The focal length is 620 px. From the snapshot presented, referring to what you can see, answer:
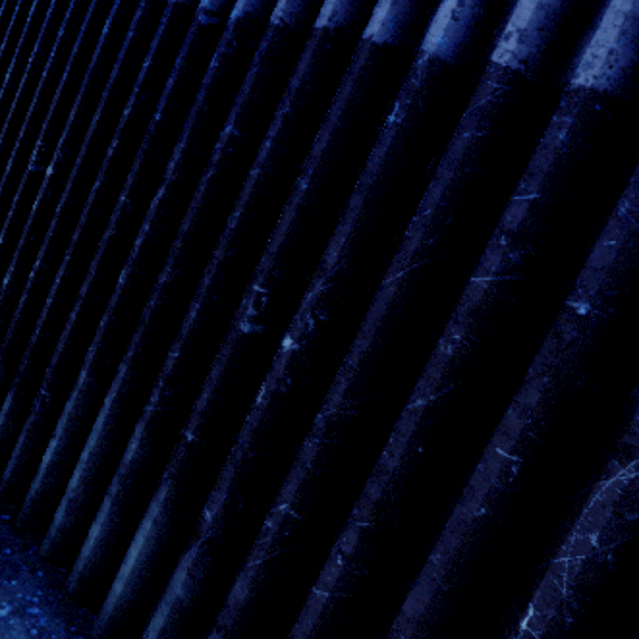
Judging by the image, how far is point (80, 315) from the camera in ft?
18.7

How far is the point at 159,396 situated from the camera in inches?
189

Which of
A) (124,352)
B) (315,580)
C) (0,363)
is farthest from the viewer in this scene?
(0,363)

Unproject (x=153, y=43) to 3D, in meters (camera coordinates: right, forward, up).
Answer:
(-1.56, 5.58, 2.59)

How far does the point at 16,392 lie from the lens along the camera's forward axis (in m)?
6.19

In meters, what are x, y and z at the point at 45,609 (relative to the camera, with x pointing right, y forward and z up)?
(-2.17, 4.95, -2.26)

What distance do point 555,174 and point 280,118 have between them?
2.07 meters

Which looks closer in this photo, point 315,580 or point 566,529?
point 566,529

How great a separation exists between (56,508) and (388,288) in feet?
12.9

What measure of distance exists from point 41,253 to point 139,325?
198 cm

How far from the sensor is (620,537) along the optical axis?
2.81 m

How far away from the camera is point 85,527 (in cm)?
535

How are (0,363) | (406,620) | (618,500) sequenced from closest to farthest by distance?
(618,500) < (406,620) < (0,363)

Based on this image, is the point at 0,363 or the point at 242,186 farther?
the point at 0,363

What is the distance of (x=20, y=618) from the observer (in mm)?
4762

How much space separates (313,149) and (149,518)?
2.94 metres

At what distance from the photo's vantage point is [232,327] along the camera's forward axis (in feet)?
14.4

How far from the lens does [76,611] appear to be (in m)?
5.06

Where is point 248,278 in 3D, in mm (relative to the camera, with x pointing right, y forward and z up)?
(-539, 4575, 316)

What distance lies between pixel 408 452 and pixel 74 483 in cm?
325

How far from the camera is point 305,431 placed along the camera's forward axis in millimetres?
3944

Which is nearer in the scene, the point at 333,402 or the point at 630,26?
the point at 630,26

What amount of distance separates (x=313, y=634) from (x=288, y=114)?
3370 millimetres
